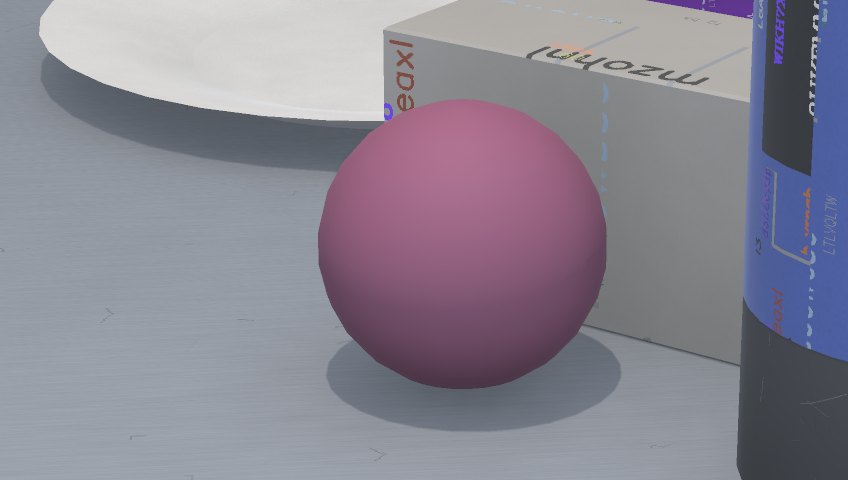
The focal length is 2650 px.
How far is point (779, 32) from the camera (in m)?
0.525
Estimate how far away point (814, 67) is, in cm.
51.7
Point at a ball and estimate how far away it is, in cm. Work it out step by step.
Location: (462, 244)
Endpoints: (462, 99), (462, 388)
Size in the image = 388 − 99 = 289 px
Actual size ≈ 6.6 cm
Distance from the camera = focal length × actual size ÷ size in the image = 2650 × 6.6 ÷ 289 = 60.5 cm
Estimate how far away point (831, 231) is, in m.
0.524
